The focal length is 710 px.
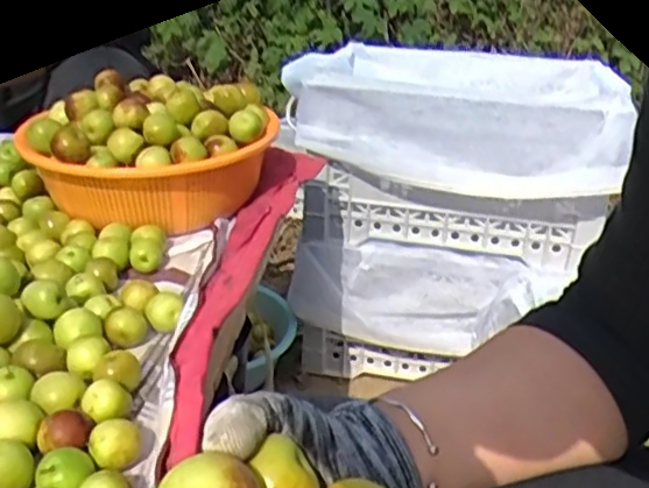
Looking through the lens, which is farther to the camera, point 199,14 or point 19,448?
point 199,14

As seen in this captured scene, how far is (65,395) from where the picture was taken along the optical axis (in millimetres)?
454

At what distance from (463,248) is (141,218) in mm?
486

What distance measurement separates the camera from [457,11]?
2101 millimetres

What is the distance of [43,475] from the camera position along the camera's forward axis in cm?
39.1

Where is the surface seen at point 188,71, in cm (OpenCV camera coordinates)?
(-44.4, -56.2, 232.6)

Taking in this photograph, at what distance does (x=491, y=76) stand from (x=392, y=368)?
1.595 feet

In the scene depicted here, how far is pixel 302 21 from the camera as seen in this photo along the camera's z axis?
2072mm

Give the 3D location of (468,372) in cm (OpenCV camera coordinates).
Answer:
(7.8, 6.9, 38.3)

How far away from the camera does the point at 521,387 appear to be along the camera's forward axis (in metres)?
0.370

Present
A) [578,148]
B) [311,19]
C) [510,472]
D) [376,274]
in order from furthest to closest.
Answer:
[311,19], [376,274], [578,148], [510,472]

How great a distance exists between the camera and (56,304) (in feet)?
1.733

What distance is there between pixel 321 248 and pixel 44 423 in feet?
2.096

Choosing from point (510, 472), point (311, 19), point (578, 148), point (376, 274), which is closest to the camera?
point (510, 472)

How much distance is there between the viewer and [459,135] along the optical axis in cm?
90.7

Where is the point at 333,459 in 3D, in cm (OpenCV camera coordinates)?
(0.4, 9.0, 29.9)

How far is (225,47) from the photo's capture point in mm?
2209

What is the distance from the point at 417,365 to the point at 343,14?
4.290 feet

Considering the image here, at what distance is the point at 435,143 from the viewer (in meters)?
0.922

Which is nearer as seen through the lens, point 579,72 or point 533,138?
point 533,138

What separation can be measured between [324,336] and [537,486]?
75.5 centimetres

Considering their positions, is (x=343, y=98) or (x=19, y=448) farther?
(x=343, y=98)

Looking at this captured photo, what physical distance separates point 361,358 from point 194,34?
1.476m
